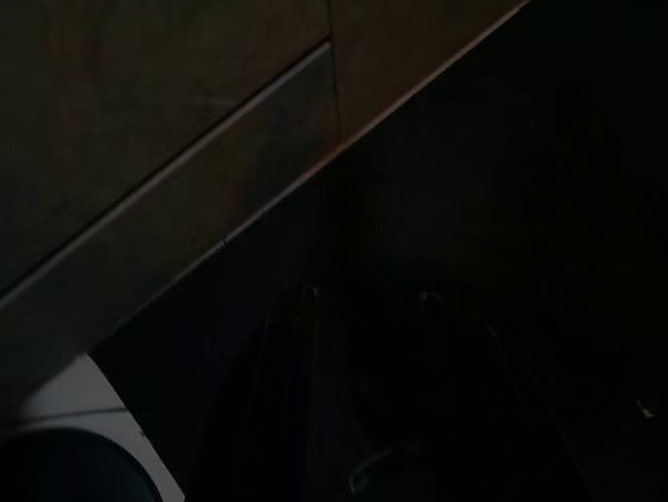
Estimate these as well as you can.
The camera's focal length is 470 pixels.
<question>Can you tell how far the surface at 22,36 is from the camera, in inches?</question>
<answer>~7.5 inches</answer>
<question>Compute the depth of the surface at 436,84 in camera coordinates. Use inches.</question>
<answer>~27.2 inches</answer>
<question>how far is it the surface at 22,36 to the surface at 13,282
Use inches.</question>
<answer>~8.4 inches</answer>
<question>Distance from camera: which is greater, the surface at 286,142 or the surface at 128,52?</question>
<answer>the surface at 286,142</answer>
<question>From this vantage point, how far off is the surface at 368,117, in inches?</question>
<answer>~23.1 inches</answer>
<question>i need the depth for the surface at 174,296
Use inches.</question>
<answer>~26.1 inches</answer>
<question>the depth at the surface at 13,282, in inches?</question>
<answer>~13.3 inches</answer>
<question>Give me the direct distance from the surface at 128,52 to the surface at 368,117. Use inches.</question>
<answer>~15.3 inches</answer>
